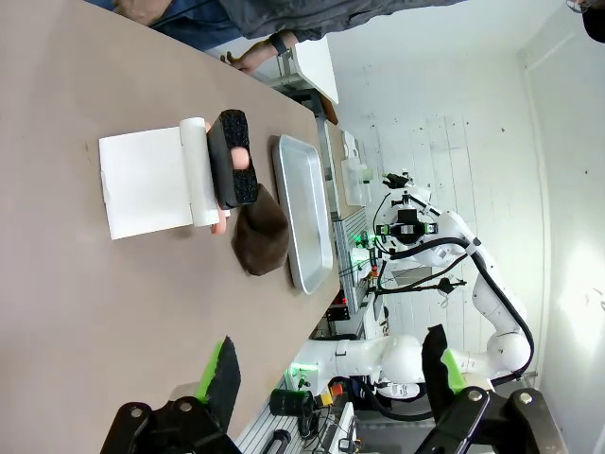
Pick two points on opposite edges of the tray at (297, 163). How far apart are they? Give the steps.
Physical span ~ 36.4 cm
Edges: (293, 138), (315, 289)
Span in pixels = sqrt((315 - 293)**2 + (289 - 138)**2) = 153 px
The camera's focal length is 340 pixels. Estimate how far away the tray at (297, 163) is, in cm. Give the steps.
Depth = focal length * physical span / span in pixels = 340 * 36.4 / 153 = 80.9 cm
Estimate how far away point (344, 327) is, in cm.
223.0
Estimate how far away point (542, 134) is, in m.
2.841
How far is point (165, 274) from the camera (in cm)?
37.4
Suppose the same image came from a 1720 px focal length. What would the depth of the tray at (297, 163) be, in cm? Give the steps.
Depth = focal length * physical span / span in pixels = 1720 * 36.4 / 153 = 409.2 cm
